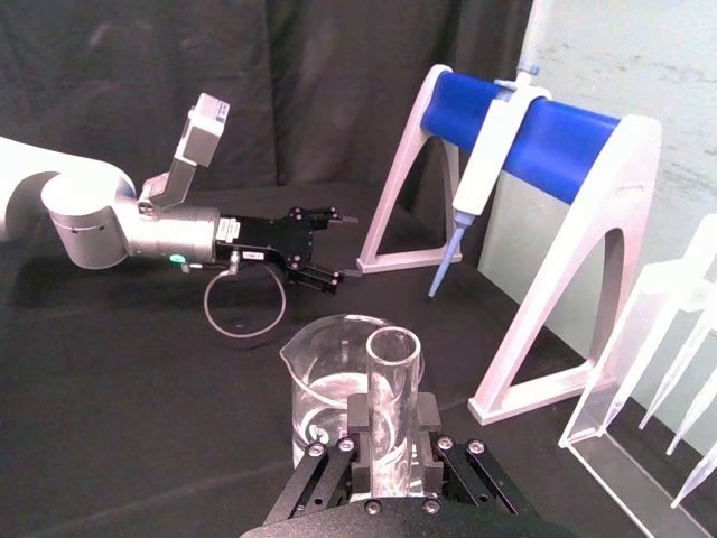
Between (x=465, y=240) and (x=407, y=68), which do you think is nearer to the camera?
(x=407, y=68)

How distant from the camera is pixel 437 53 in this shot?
83.8 centimetres

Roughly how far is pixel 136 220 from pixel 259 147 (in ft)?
1.521

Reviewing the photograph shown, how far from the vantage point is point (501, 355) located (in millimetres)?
392

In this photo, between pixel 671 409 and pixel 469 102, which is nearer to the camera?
pixel 469 102

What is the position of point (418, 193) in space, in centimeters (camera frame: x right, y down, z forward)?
(13.4, -17.0, 97.8)

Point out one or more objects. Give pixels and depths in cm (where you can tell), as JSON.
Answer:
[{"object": "beaker", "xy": [326, 376]}, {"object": "test tube", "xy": [392, 387], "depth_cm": 13.7}]

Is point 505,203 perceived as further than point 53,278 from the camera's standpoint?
Yes

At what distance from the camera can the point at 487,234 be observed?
106.4cm

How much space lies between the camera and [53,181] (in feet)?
1.301

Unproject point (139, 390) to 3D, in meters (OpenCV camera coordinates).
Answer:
(-0.205, 0.114, 0.412)

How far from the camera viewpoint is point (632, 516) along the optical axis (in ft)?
1.124

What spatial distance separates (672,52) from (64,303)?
34.85 inches

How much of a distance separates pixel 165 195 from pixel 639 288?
386mm

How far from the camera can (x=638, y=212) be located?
0.339 meters

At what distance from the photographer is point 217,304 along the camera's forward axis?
53.3cm

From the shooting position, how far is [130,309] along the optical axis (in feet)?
1.685

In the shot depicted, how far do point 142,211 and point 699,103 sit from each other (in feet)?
2.395
